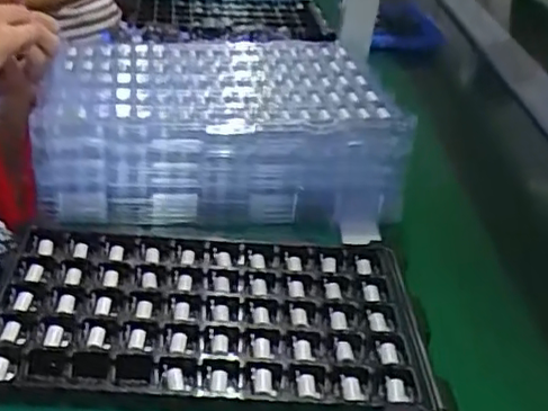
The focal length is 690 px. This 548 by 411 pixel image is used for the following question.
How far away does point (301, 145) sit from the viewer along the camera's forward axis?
662 mm

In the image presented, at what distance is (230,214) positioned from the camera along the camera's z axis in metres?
0.69

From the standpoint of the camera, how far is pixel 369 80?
0.78 m

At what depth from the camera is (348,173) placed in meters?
0.69

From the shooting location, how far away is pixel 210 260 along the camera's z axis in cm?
62.5

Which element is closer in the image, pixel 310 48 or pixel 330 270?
pixel 330 270

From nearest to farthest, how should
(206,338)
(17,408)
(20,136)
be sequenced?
(17,408) < (206,338) < (20,136)

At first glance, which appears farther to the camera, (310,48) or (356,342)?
(310,48)

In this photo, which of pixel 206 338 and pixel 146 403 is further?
pixel 206 338

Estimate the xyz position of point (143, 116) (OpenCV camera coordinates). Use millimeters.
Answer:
(-127, -86, 666)

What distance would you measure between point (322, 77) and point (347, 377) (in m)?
0.35

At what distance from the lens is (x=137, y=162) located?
65.6 centimetres

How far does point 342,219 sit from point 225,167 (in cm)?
13.4

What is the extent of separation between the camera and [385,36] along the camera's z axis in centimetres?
112.8

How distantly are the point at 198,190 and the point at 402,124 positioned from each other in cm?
20.1

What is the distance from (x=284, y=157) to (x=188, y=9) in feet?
1.94

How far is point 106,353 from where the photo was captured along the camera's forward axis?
50.6cm

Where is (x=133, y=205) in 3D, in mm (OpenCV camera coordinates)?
(-135, 0, 657)

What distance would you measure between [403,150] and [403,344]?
0.20 m

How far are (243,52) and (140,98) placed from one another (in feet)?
0.54

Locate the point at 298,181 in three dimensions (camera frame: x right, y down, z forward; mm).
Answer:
(24, -23, 681)

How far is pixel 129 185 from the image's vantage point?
64.7 centimetres

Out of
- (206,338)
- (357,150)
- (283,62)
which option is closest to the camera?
(206,338)
